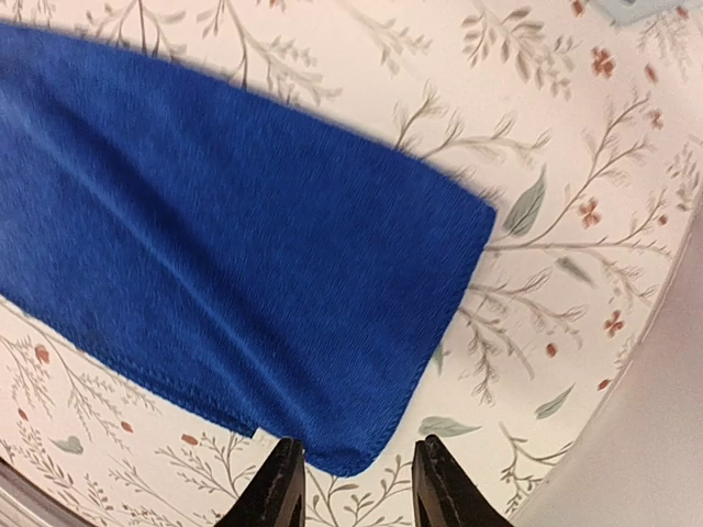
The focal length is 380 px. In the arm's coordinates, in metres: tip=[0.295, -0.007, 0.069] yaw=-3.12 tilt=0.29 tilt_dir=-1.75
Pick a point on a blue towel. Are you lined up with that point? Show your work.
Blue towel: pixel (255, 260)
Going straight down, the gripper lands at: (348, 363)
Gap right in the image ≈ -0.036 m
Gap up in the image ≈ 0.045 m
Image right, in the arm's axes = (cos(yaw), sin(yaw)) = (cos(-3.12), sin(-3.12)) = (-1.000, -0.022)
Image up, in the arm's axes = (-sin(yaw), cos(yaw)) = (0.022, -1.000)
Move = gap right * image right + gap up * image up = -0.036 * (-1.000, -0.022) + 0.045 * (0.022, -1.000) = (0.037, -0.044) m
Goal = tip + move = (0.295, -0.007) + (0.037, -0.044) = (0.332, -0.051) m
Length of the move = sqrt(0.037^2 + (-0.044)^2) = 0.057 m
Lined up (within 0.02 m)? 0.057 >= 0.02, so no
